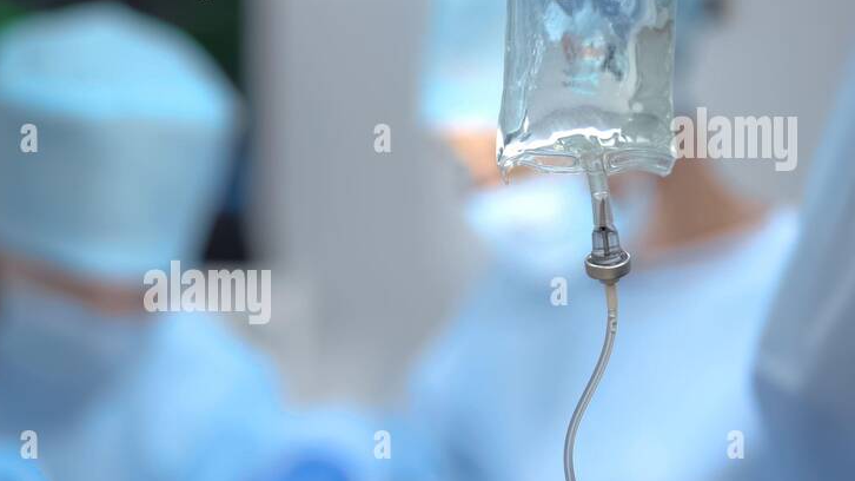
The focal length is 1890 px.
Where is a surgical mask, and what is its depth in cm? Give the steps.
Location: (552, 221)
Opposite edges: (472, 229), (651, 208)
Span in pixels = √((651 - 472)² + (229 - 208)²) = 180 px
Physical span ≈ 15.3 cm
Depth = focal length · physical span / span in pixels = 1890 · 15.3 / 180 = 160.7 cm
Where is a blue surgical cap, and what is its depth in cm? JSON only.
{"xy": [484, 27], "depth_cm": 151.1}
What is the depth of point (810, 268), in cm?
118.9
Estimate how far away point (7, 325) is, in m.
1.851
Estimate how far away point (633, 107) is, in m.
1.031
